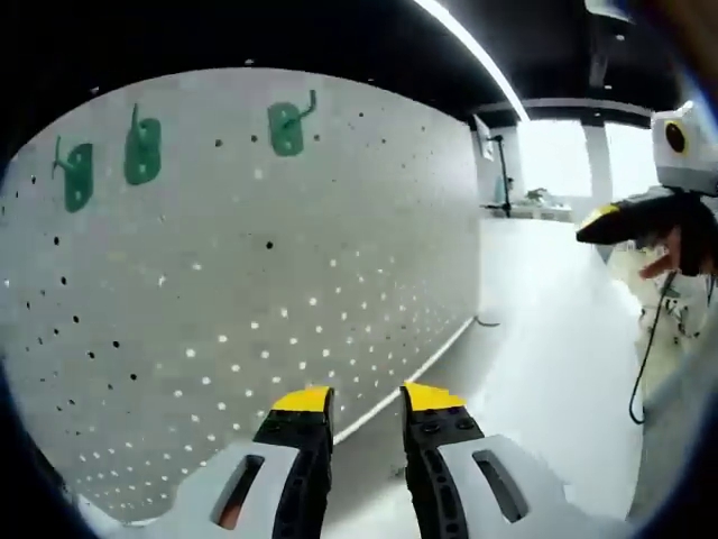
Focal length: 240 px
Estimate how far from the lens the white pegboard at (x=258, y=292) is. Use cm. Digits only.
15.4
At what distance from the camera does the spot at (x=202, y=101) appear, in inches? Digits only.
3.9
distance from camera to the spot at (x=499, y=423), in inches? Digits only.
8.0
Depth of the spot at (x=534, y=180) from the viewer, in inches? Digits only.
147.7
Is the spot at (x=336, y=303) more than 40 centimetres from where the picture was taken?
Nope
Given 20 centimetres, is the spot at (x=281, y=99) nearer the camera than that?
Yep
